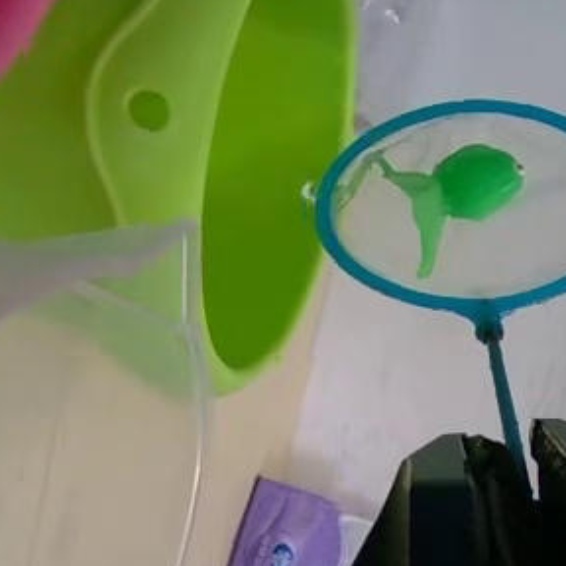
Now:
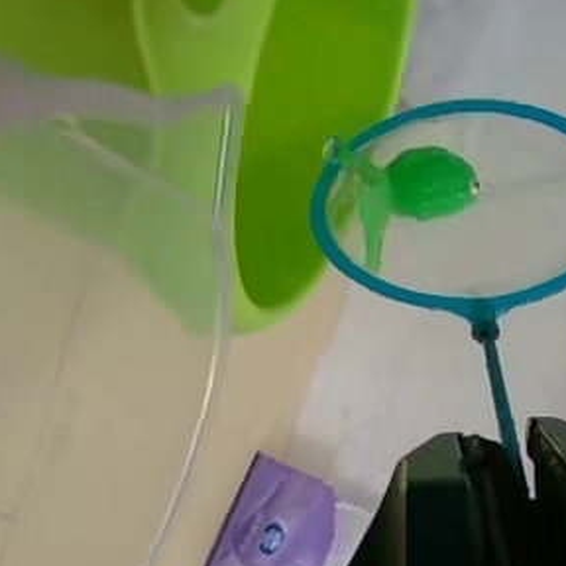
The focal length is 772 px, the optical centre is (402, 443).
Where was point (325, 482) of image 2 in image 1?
[327, 498]
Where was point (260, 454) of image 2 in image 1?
[260, 478]
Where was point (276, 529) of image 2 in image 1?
[284, 549]
